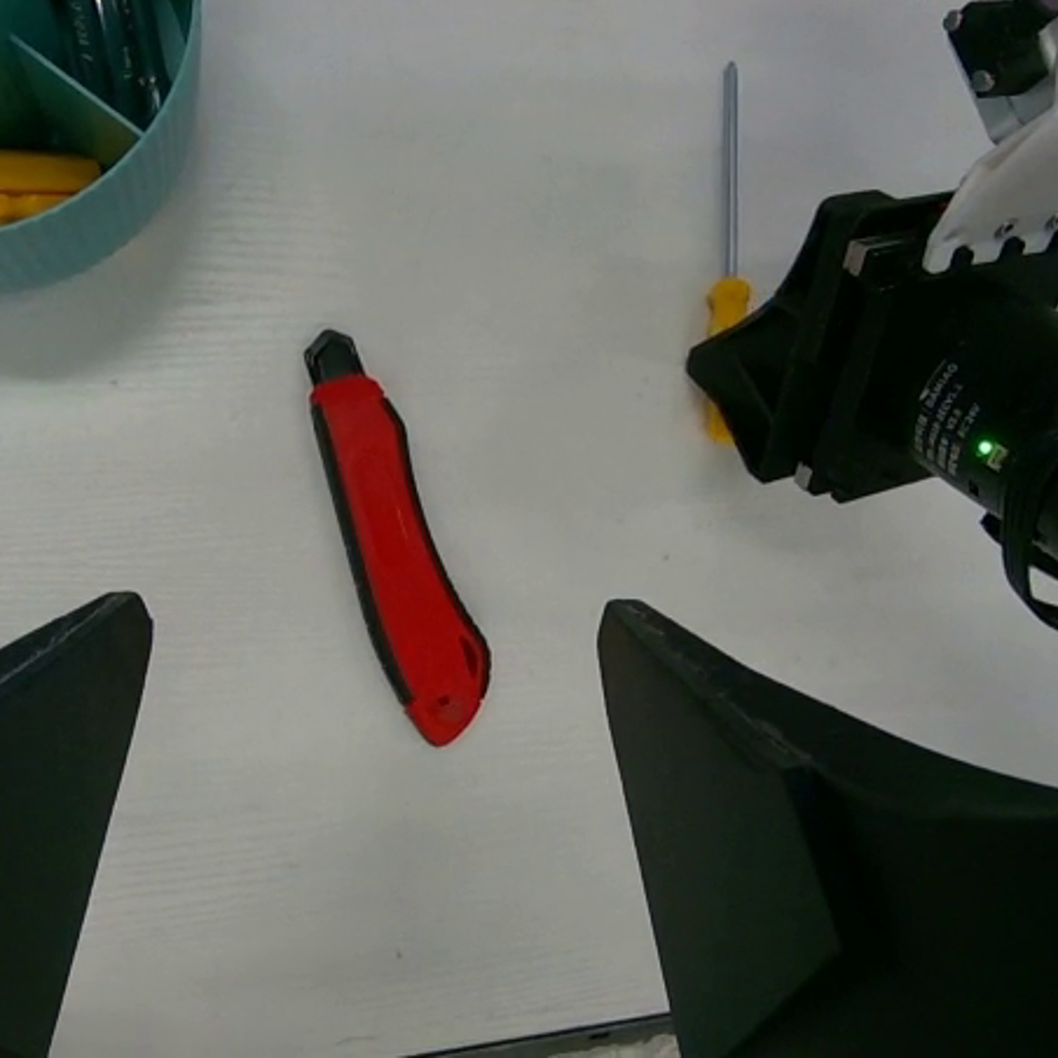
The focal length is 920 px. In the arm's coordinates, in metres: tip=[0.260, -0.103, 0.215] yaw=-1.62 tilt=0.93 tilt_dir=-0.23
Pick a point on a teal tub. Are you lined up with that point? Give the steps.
Teal tub: at (19, 228)
Going straight down, the gripper lands at: (264, 568)
Offset right in the image ≈ -0.074 m
Offset up in the image ≈ 0.093 m
Image right, in the arm's axes = (cos(yaw), sin(yaw)) = (cos(-1.62), sin(-1.62)) = (-0.049, -0.999)
Image up, in the arm's axes = (-sin(yaw), cos(yaw)) = (0.999, -0.049)
Move = offset right × image right + offset up × image up = -0.074 × (-0.049, -0.999) + 0.093 × (0.999, -0.049) = (0.097, 0.069) m
Target = tip + move = (0.260, -0.103) + (0.097, 0.069) = (0.357, -0.034) m
Length of the move = √(0.097² + 0.069²) = 0.119 m
Lined up (within 0.02 m)? 0.119 ≥ 0.02, so no
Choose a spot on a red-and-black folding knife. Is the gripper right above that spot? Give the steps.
Red-and-black folding knife: at (396, 539)
Going straight down, the gripper lands at: (264, 568)
Offset right in the image ≈ 0.047 m
Offset up in the image ≈ 0.011 m
Image right, in the arm's axes = (cos(yaw), sin(yaw)) = (cos(-1.62), sin(-1.62)) = (-0.049, -0.999)
Image up, in the arm's axes = (-sin(yaw), cos(yaw)) = (0.999, -0.049)
Move = offset right × image right + offset up × image up = 0.047 × (-0.049, -0.999) + 0.011 × (0.999, -0.049) = (0.009, -0.047) m
Target = tip + move = (0.260, -0.103) + (0.009, -0.047) = (0.269, -0.150) m
Length of the move = √(0.009² + (-0.047)²) = 0.048 m
Lined up (within 0.02 m)? 0.048 ≥ 0.02, so no
